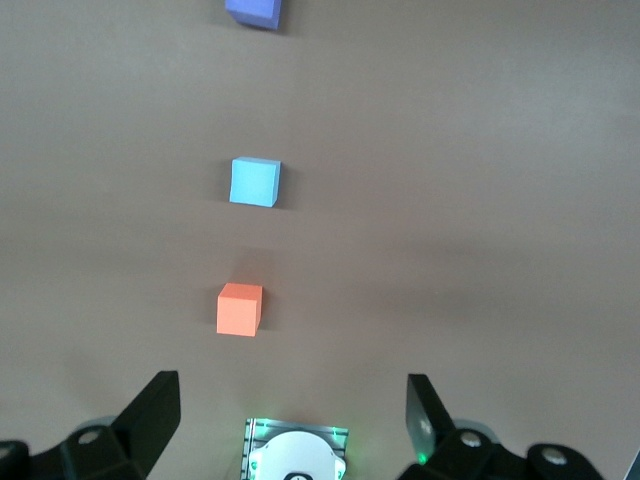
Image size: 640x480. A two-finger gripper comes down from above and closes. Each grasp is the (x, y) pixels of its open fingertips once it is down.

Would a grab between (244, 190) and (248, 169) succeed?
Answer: No

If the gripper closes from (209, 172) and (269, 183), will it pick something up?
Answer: No

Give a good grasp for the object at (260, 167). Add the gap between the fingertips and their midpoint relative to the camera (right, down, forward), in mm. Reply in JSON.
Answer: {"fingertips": [[229, 177], [282, 184]], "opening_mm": 80, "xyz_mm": [-98, -90, 572]}

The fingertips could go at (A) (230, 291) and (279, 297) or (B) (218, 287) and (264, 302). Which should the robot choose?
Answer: B

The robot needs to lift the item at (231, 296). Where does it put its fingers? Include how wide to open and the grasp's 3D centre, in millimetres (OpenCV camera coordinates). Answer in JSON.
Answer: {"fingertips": [[215, 306], [265, 310]], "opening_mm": 80, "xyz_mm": [-133, 109, 628]}

